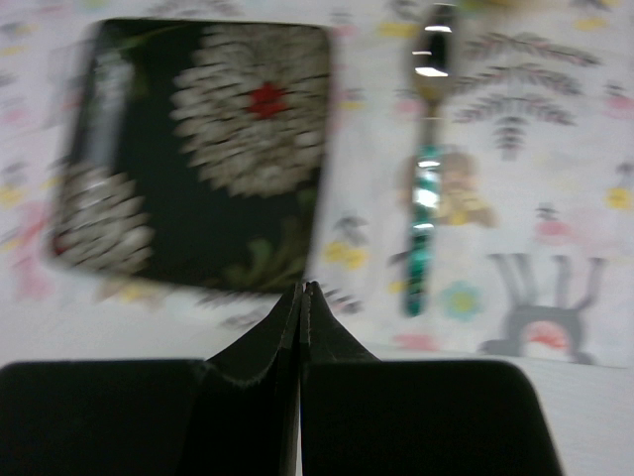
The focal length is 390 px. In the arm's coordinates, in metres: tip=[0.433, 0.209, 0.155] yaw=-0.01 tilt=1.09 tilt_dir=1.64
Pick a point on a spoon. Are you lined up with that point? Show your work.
Spoon: pixel (432, 54)
Going straight down, the gripper lands at: (337, 306)
Gap right in the image: about 0.072 m
Gap up in the image: about 0.174 m
Image right, in the arm's axes = (cos(yaw), sin(yaw)) = (cos(-0.01), sin(-0.01)) = (1.000, -0.010)
Image up, in the arm's axes = (-sin(yaw), cos(yaw)) = (0.010, 1.000)
Move = gap right * image right + gap up * image up = 0.072 * (1.000, -0.010) + 0.174 * (0.010, 1.000) = (0.074, 0.173) m
Target = tip + move = (0.433, 0.209) + (0.074, 0.173) = (0.507, 0.382) m
Length of the move = sqrt(0.074^2 + 0.173^2) = 0.188 m
Lined up (within 0.02 m)? 0.188 >= 0.02, so no
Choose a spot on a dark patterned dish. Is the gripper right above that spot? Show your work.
Dark patterned dish: pixel (190, 185)
Going straight down, the gripper lands at: (337, 306)
Gap right in the image: about -0.104 m
Gap up in the image: about 0.087 m
Image right, in the arm's axes = (cos(yaw), sin(yaw)) = (cos(-0.01), sin(-0.01)) = (1.000, -0.010)
Image up, in the arm's axes = (-sin(yaw), cos(yaw)) = (0.010, 1.000)
Move = gap right * image right + gap up * image up = -0.104 * (1.000, -0.010) + 0.087 * (0.010, 1.000) = (-0.103, 0.088) m
Target = tip + move = (0.433, 0.209) + (-0.103, 0.088) = (0.330, 0.297) m
Length of the move = sqrt((-0.103)^2 + 0.088^2) = 0.135 m
Lined up (within 0.02 m)? 0.135 >= 0.02, so no
